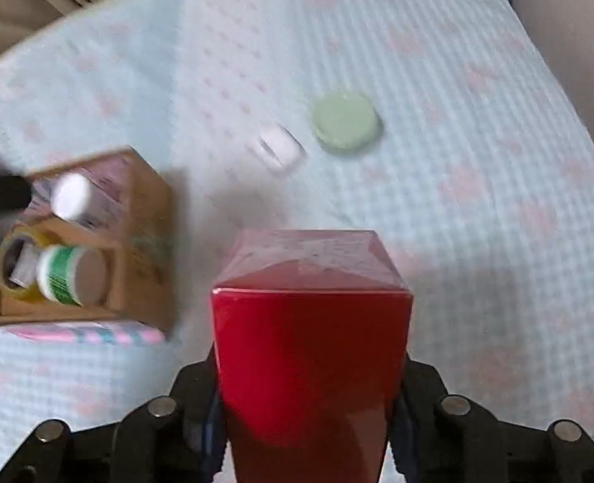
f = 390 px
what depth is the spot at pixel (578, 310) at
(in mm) 313
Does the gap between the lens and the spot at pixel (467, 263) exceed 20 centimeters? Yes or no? Yes.
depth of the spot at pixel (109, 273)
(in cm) 41.4
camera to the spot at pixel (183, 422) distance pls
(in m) 0.075
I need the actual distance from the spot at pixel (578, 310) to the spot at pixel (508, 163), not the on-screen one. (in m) 0.178
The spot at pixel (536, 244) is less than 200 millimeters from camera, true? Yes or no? No.
